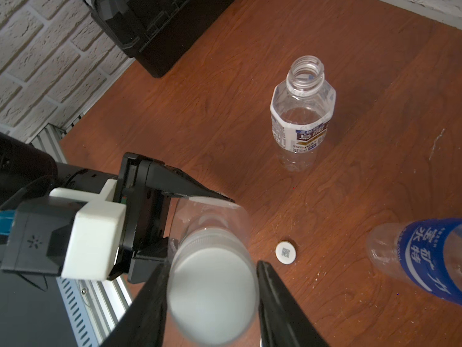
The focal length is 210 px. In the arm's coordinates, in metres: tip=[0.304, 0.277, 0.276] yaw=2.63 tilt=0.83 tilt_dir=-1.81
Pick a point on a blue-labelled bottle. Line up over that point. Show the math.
Blue-labelled bottle: pixel (455, 264)
Where the gripper would land: (216, 276)
Error right in the picture ≈ 0.147 m
Error up in the picture ≈ 0.000 m
Picture right, in the arm's axes = (cos(yaw), sin(yaw)) = (cos(2.63), sin(2.63)) = (-0.872, 0.490)
Picture up, in the arm's axes = (-sin(yaw), cos(yaw)) = (-0.490, -0.872)
Move = error right * picture right + error up * picture up = 0.147 * (-0.872, 0.490) + 0.000 * (-0.490, -0.872) = (-0.128, 0.072) m
New position = tip + move = (0.304, 0.277) + (-0.128, 0.072) = (0.176, 0.349) m
Distance to move = sqrt((-0.128)^2 + 0.072^2) = 0.147 m
Already lined up (within 0.02 m)? 0.147 >= 0.02, so no
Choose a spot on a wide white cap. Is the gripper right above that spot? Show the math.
Wide white cap: pixel (212, 293)
Where the gripper would land: (216, 276)
Error right in the picture ≈ 0.003 m
Error up in the picture ≈ -0.003 m
Picture right, in the arm's axes = (cos(yaw), sin(yaw)) = (cos(2.63), sin(2.63)) = (-0.872, 0.490)
Picture up, in the arm's axes = (-sin(yaw), cos(yaw)) = (-0.490, -0.872)
Move = error right * picture right + error up * picture up = 0.003 * (-0.872, 0.490) + (-0.003) * (-0.490, -0.872) = (-0.001, 0.004) m
New position = tip + move = (0.304, 0.277) + (-0.001, 0.004) = (0.303, 0.281) m
Distance to move = sqrt((-0.001)^2 + 0.004^2) = 0.004 m
Lined up (within 0.02 m)? 0.004 < 0.02, so yes
